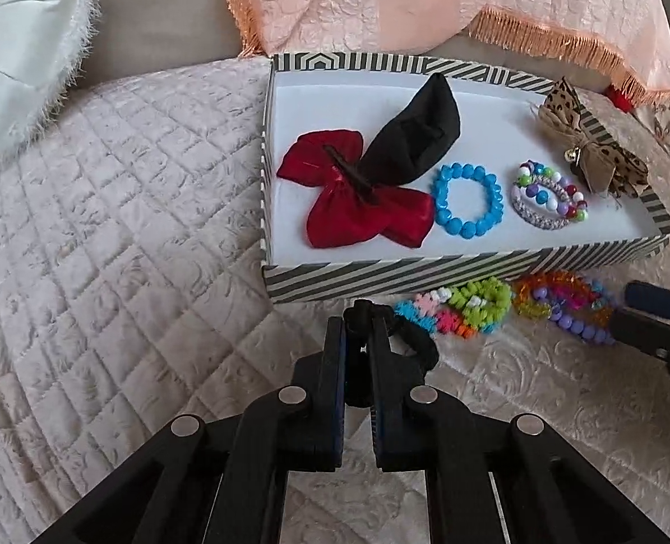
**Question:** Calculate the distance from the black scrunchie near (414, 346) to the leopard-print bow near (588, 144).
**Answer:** 248 mm.

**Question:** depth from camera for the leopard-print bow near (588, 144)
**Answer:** 230 mm.

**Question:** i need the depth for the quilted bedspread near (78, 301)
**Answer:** 170 mm.

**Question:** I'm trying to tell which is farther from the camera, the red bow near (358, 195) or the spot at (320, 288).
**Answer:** The red bow near (358, 195).

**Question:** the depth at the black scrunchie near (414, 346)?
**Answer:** 154 mm.

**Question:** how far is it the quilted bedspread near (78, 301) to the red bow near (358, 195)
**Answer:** 186 mm.

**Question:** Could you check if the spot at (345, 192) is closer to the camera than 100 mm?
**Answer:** No.

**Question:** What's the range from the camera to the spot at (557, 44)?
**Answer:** 330 mm.

